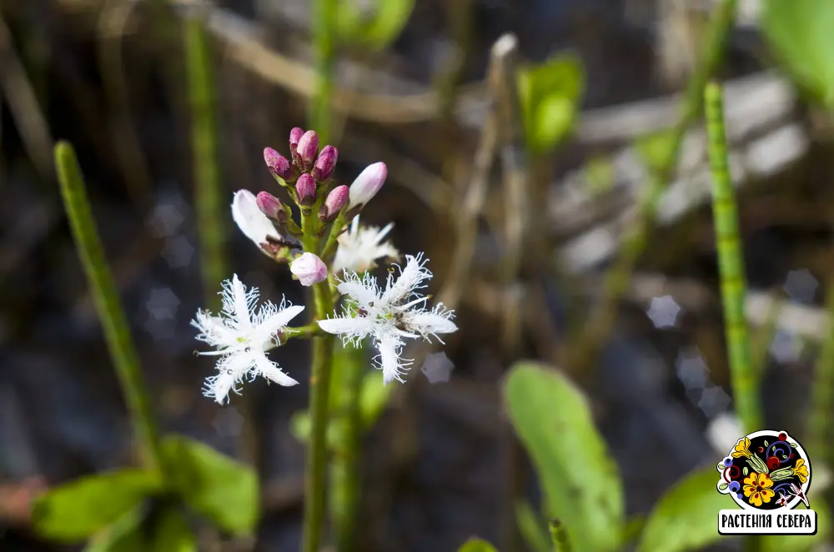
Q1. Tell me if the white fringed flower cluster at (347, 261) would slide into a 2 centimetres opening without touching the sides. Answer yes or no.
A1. no

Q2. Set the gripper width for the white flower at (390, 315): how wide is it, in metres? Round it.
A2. 0.02 metres

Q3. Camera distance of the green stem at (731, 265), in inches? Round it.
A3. 8 inches

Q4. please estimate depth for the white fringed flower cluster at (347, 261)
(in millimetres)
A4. 190 millimetres

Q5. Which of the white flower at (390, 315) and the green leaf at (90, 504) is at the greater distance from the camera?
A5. the green leaf

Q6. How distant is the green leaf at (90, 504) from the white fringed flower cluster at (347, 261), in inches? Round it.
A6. 3 inches

